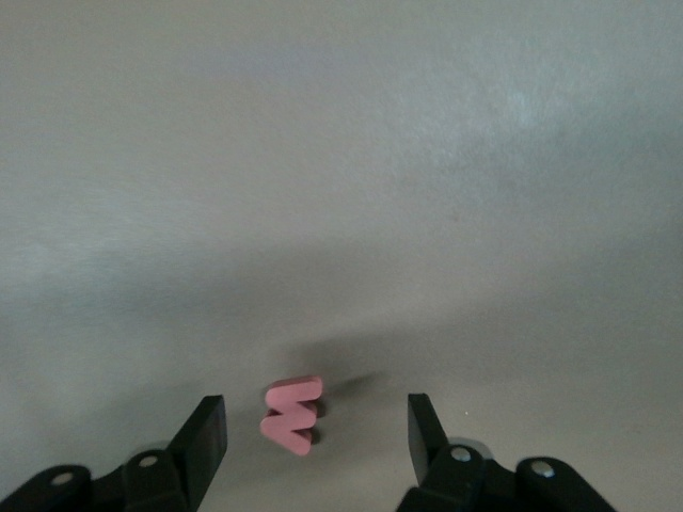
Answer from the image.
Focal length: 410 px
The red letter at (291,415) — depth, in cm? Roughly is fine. 19 centimetres.
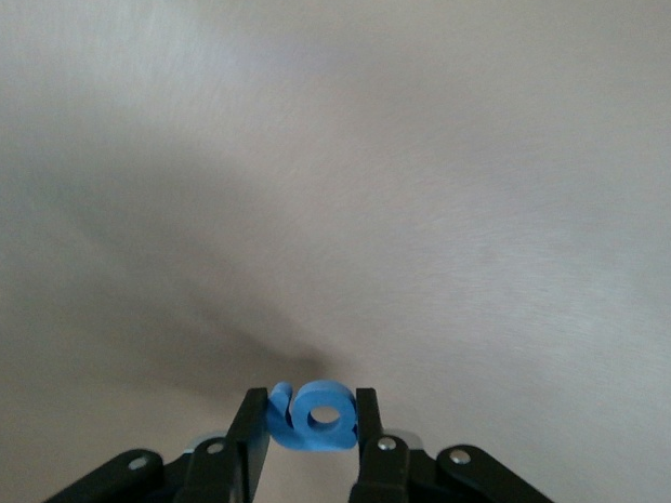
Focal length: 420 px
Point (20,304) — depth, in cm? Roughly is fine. 18 centimetres.
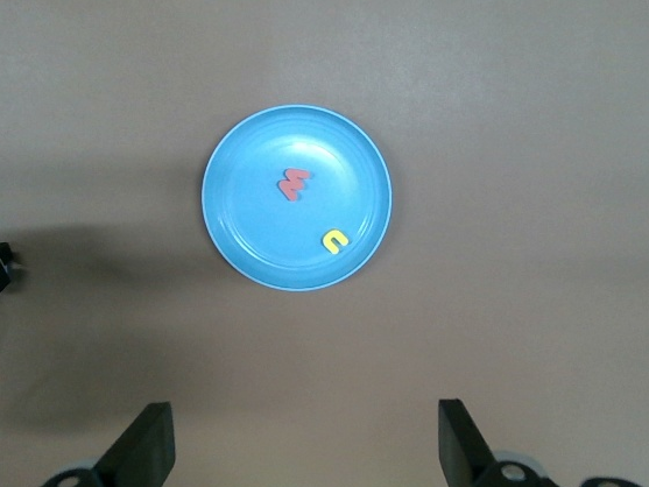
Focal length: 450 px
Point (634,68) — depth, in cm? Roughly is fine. 48 centimetres.
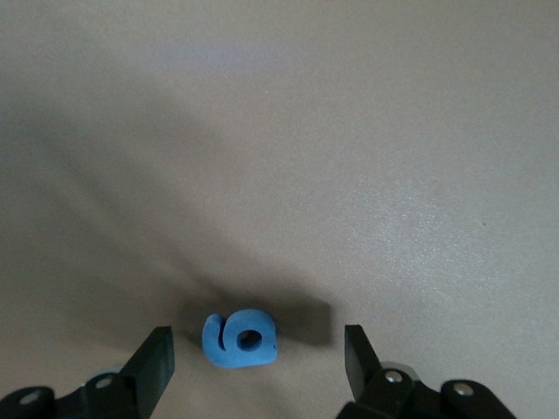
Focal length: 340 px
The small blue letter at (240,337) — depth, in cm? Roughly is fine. 16 centimetres.
